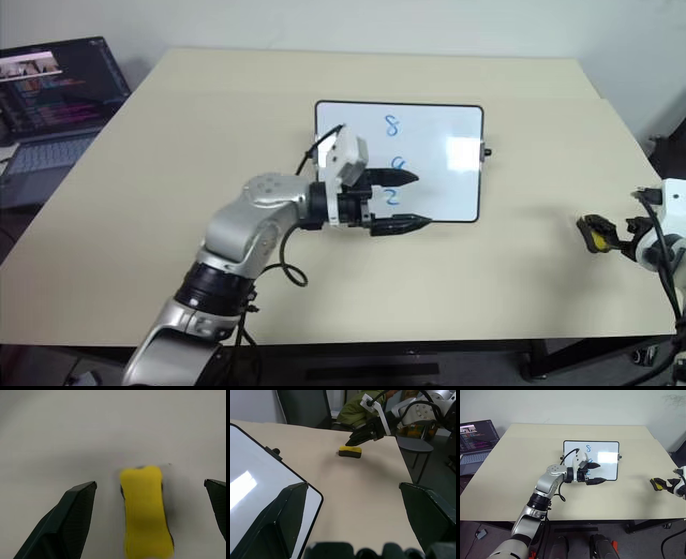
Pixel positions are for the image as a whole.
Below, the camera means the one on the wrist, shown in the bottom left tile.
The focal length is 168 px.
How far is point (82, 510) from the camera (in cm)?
7.8
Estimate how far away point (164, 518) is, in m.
0.118
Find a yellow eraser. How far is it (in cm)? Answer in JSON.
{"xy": [146, 514], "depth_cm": 12.0}
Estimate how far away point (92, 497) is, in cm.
9.8
